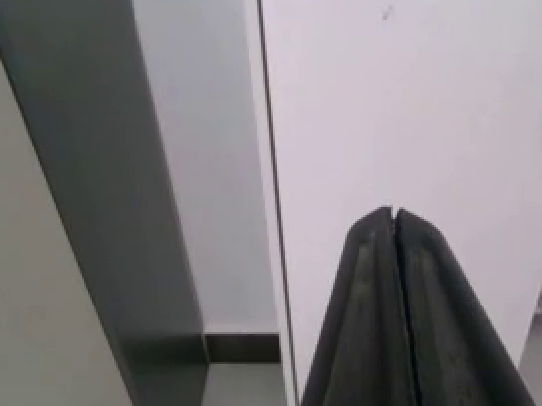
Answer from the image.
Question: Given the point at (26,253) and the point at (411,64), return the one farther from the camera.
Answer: the point at (26,253)

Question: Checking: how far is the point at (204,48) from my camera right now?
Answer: 775 millimetres

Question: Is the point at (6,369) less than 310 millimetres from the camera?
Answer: nope

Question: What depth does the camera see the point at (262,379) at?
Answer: 1069 millimetres

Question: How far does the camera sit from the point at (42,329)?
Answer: 677 millimetres

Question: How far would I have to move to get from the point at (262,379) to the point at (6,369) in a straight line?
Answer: 447 millimetres

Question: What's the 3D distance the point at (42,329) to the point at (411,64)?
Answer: 447 millimetres

